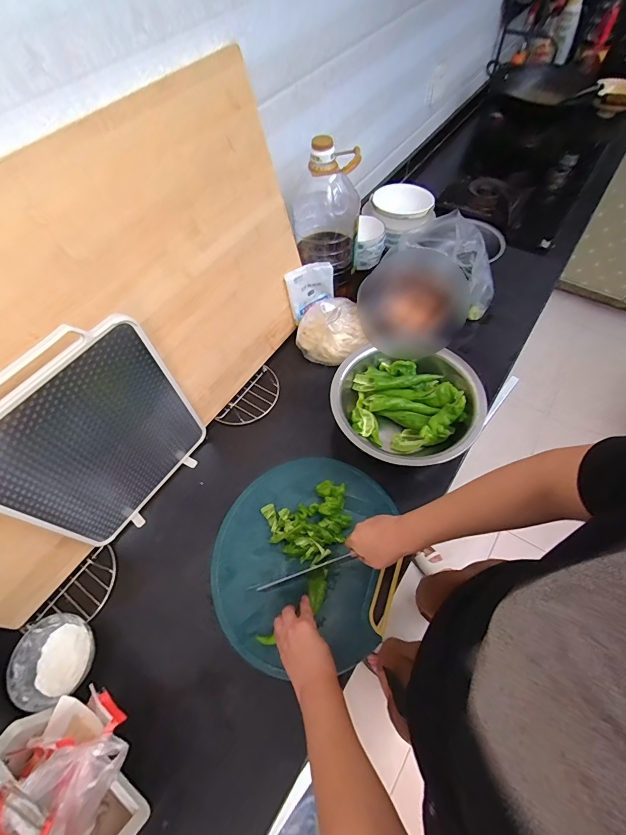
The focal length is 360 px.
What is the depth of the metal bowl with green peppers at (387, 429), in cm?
74.2
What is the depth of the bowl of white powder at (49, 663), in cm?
57.1
